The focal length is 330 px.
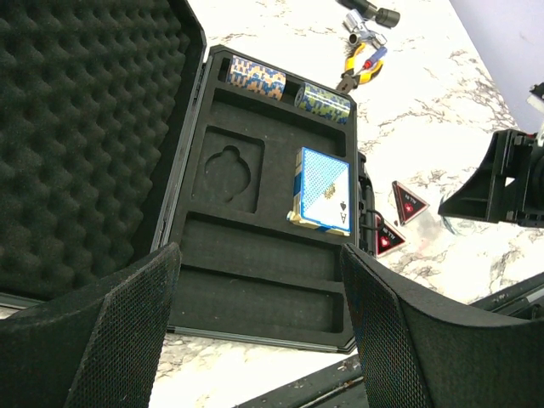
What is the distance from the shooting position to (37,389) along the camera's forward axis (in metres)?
0.062

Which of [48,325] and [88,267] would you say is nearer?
[48,325]

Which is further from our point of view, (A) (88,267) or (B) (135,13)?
(B) (135,13)

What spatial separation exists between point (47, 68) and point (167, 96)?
0.128m

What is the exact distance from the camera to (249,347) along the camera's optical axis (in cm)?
34.4

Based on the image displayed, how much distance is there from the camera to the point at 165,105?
344 mm

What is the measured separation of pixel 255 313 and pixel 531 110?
766mm

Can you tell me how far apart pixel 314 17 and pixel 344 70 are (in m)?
0.118

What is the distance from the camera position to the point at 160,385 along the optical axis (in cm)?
30.2

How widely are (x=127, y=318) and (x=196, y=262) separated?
0.708ft

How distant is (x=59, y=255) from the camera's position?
0.229 meters

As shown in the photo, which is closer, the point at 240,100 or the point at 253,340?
the point at 253,340

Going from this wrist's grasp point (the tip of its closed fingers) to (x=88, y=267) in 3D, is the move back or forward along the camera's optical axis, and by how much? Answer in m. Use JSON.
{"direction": "forward", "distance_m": 0.100}

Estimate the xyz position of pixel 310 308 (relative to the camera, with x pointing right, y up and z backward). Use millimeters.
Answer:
(37, -105, -349)

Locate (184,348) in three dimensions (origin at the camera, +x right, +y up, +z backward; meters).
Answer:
(-0.088, -0.136, -0.320)

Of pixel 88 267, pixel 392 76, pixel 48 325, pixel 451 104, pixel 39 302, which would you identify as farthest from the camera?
pixel 451 104

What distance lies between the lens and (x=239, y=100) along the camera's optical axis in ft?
1.303

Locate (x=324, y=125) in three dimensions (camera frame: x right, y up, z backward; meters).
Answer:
(0.063, 0.106, -0.425)

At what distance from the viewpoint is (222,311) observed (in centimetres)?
31.4

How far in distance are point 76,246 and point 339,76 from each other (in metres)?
0.471

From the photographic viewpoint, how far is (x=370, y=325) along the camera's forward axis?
106mm

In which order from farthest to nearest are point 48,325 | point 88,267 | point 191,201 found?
point 191,201 → point 88,267 → point 48,325

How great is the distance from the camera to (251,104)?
40.2 centimetres

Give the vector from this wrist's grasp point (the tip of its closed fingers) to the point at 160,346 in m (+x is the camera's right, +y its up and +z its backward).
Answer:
(-0.036, -0.033, 0.025)

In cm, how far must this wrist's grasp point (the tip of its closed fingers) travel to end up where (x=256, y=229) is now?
19.3

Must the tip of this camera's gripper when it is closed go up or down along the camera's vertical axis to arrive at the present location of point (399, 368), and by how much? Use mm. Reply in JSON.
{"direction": "down", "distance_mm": 21}

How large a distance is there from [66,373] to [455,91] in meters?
0.783
